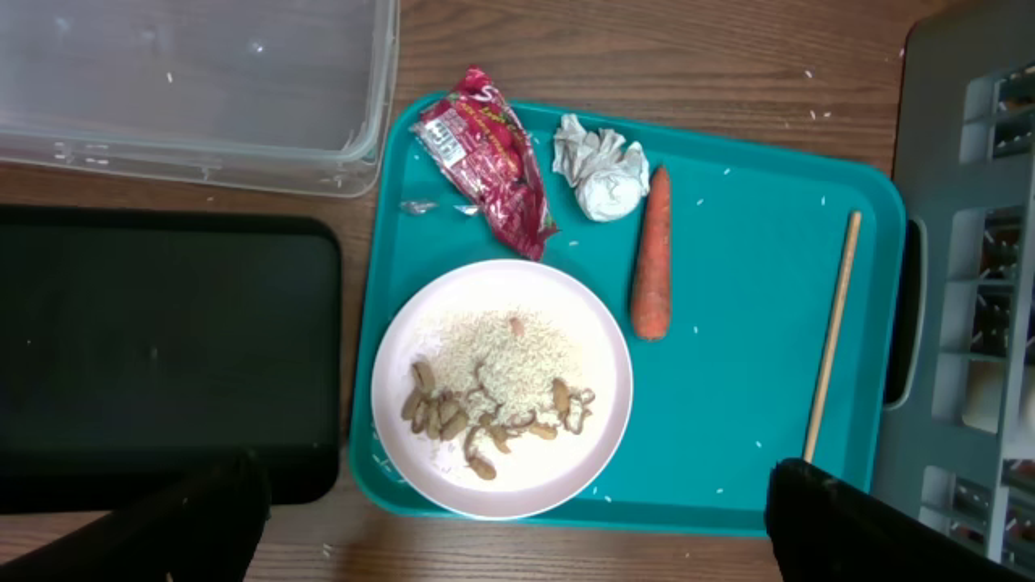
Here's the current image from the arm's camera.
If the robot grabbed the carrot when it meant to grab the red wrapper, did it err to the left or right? right
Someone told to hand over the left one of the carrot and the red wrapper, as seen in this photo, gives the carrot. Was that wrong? yes
